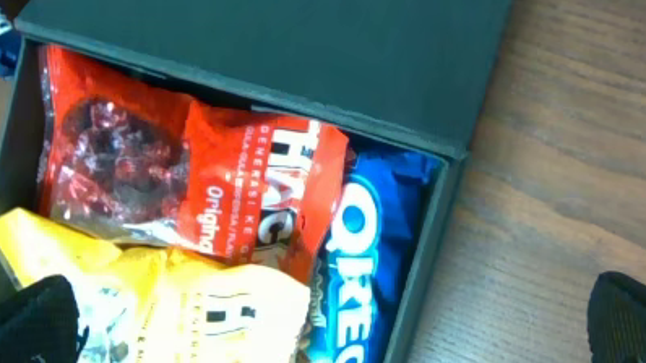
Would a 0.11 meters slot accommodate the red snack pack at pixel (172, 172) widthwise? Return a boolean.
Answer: true
